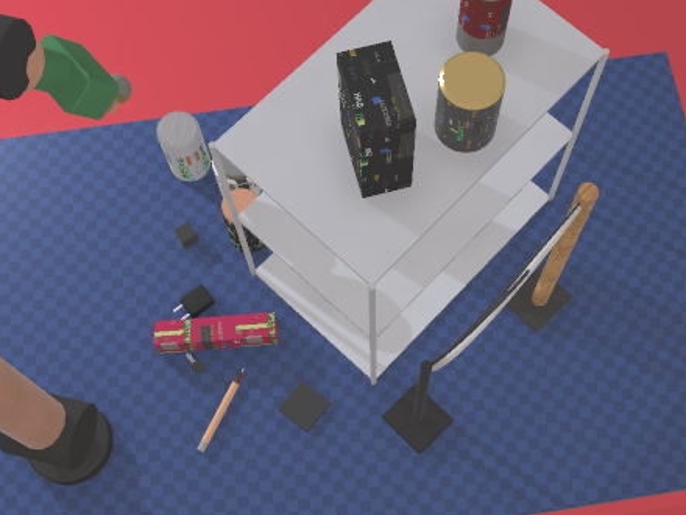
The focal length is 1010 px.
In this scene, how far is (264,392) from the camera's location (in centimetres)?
155.2

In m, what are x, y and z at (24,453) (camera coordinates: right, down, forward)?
(-0.433, 0.266, 1.395)

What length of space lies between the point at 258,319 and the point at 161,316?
16.3 centimetres

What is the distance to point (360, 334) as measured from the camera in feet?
5.166

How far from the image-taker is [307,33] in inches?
103.89

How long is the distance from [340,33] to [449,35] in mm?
136

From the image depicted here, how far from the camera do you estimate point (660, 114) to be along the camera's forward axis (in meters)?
1.706

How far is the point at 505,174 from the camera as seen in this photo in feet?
4.696

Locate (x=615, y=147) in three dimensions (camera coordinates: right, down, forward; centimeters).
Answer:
(45.7, -18.5, 168.6)

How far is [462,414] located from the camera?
1529 mm

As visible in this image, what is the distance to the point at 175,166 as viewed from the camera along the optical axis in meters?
1.637

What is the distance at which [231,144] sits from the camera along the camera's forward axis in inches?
48.03

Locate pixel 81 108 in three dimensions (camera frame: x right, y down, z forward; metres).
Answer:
(-0.327, -0.187, 1.296)

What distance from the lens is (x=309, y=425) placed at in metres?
1.522
